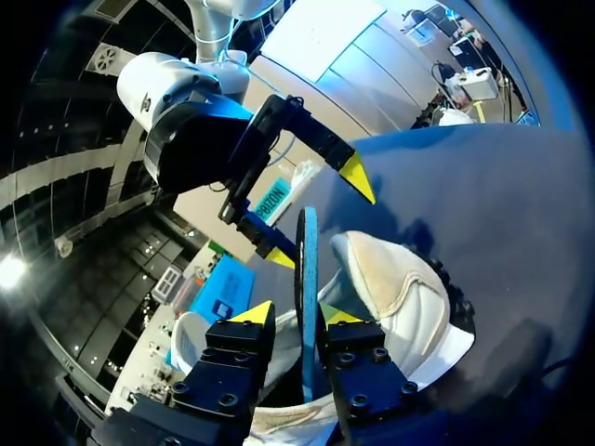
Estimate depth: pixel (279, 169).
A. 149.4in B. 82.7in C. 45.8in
B.
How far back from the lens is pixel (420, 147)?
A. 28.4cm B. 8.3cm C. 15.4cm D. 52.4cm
A.
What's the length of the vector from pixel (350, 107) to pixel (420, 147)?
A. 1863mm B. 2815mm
A.
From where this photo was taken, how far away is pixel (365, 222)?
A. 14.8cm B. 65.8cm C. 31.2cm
C.
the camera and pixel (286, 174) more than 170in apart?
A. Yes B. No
B.
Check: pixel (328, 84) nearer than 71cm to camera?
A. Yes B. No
B.
